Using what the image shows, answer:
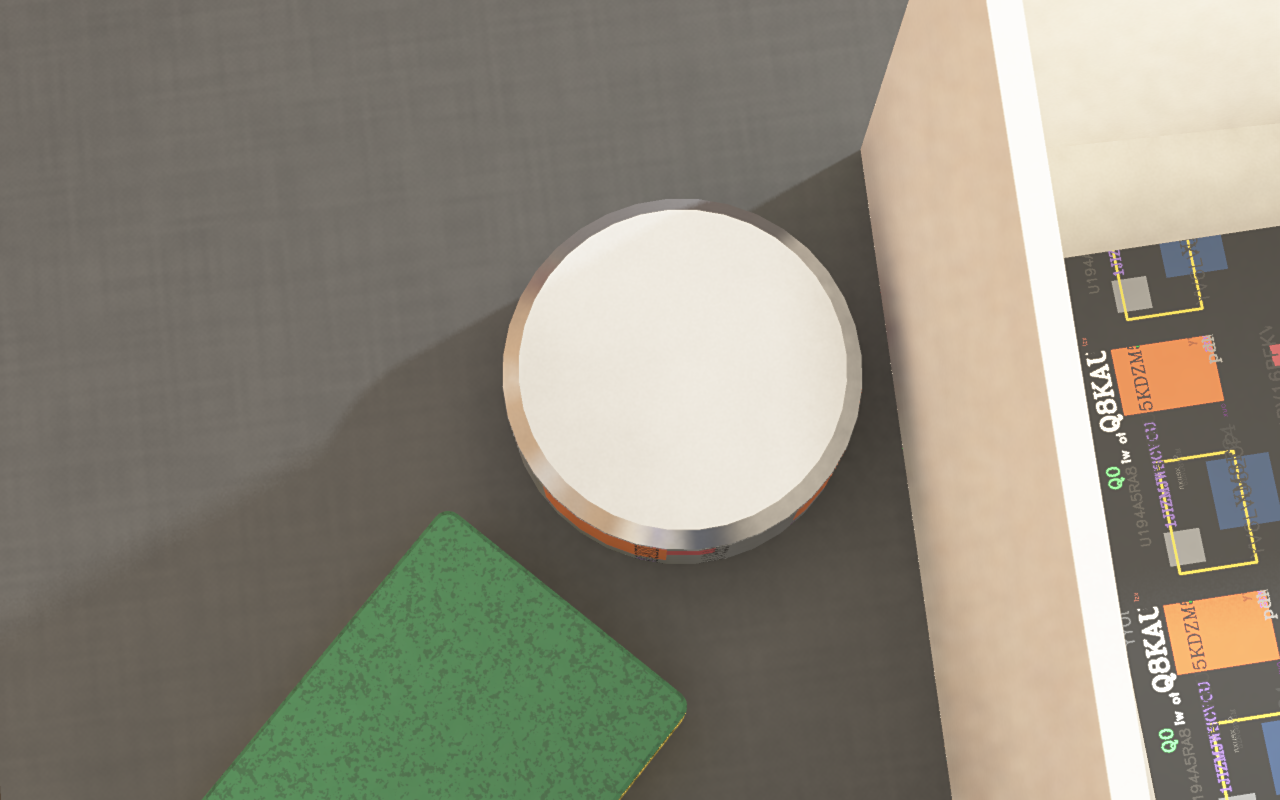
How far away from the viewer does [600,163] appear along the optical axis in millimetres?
529

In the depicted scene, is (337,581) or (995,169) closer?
(995,169)

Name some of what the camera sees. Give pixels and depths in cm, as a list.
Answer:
- can (681, 380): 48.2 cm

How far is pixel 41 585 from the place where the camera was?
0.507m

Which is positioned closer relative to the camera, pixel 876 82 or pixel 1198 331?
pixel 1198 331

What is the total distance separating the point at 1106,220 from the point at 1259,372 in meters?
0.056

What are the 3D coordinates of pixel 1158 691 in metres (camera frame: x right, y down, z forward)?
(0.122, 0.068, 0.483)

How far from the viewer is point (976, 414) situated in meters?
0.410

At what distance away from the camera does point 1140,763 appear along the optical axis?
1.086ft

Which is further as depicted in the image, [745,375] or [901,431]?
[901,431]

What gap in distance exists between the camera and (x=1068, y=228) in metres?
0.523

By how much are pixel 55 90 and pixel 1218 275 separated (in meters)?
0.298

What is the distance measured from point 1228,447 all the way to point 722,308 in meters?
0.127

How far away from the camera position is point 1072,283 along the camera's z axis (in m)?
0.503

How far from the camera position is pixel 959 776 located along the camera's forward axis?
0.482 m

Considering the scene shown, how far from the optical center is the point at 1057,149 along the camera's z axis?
1.729 feet

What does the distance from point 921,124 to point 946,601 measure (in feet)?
0.365

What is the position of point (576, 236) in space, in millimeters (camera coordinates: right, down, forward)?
(-15, -39, 492)
